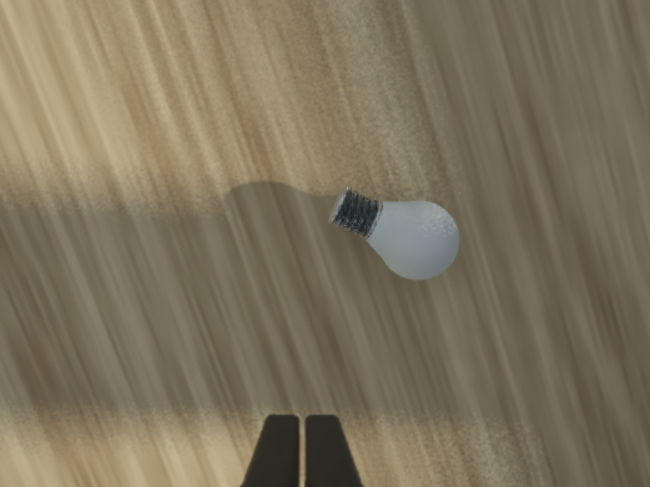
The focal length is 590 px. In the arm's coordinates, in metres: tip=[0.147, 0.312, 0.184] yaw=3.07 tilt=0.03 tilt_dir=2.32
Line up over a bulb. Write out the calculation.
Bulb: pixel (401, 232)
Spot straight below the gripper: (295, 322)
Error right in the image ≈ 0.034 m
Error up in the image ≈ 0.035 m
Image right, in the arm's axes = (cos(yaw), sin(yaw)) = (cos(3.07), sin(3.07)) = (-0.997, 0.072)
Image up, in the arm's axes = (-sin(yaw), cos(yaw)) = (-0.072, -0.997)
Move = error right × image right + error up × image up = 0.034 × (-0.997, 0.072) + 0.035 × (-0.072, -0.997) = (-0.036, -0.032) m
New position = tip + move = (0.147, 0.312) + (-0.036, -0.032) = (0.111, 0.280) m
Length of the move = √((-0.036)² + (-0.032)²) = 0.048 m
Lined up to begin with (within 0.02 m)? 0.048 ≥ 0.02, so no
